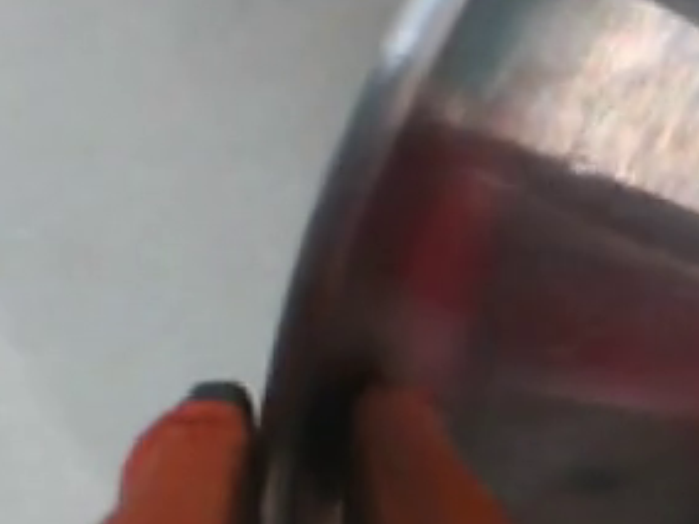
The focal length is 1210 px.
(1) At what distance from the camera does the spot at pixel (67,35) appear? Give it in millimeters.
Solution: 158 mm
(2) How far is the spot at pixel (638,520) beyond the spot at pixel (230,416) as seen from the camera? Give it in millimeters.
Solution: 27 mm
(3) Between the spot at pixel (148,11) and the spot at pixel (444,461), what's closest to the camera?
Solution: the spot at pixel (444,461)
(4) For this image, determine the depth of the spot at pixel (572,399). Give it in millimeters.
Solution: 123 mm
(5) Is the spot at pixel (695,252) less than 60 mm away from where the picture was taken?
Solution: no
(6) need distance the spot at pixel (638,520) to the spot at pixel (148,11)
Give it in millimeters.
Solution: 87 mm
